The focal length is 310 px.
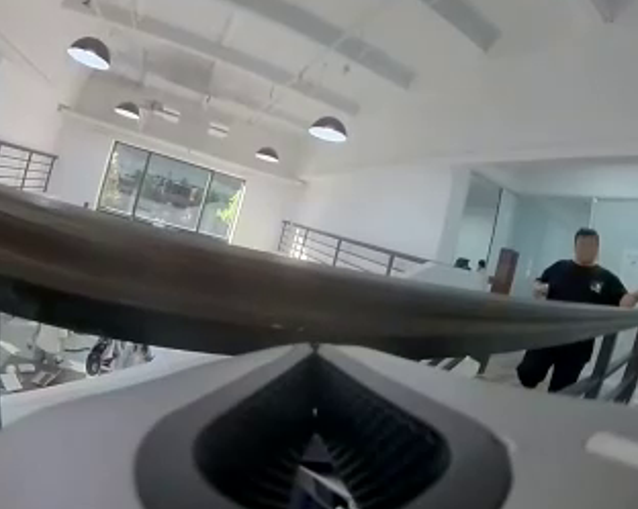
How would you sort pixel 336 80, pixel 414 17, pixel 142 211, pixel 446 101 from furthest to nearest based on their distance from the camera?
1. pixel 142 211
2. pixel 336 80
3. pixel 446 101
4. pixel 414 17

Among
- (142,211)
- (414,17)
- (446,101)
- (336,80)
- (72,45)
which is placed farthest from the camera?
(142,211)

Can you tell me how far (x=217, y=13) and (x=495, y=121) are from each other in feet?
12.505

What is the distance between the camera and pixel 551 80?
2.256m

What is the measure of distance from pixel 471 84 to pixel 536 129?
1.129 meters

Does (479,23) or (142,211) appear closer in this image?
(479,23)

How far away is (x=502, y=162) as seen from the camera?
109.08 inches

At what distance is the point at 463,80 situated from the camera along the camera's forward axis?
3.231m

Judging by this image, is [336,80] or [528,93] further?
[336,80]

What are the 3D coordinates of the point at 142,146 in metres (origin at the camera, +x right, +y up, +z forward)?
(-3.827, 2.228, 5.794)

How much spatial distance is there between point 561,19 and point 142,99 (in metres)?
7.242

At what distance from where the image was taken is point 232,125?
621.7 centimetres

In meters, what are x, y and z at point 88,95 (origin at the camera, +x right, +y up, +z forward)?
(-4.909, 3.191, 5.026)

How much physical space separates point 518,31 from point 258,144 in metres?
5.473

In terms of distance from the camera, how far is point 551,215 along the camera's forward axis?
3.983 meters

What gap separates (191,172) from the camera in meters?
6.358

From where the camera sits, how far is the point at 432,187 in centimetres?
374.9

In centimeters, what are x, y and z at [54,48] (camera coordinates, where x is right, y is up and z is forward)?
(-444.6, 322.2, 340.7)

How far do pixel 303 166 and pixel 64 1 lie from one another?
561.8 centimetres

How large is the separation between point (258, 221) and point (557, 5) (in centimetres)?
622.0

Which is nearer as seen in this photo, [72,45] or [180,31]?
[72,45]

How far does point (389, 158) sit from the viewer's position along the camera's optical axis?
4429 mm

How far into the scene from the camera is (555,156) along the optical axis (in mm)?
2229
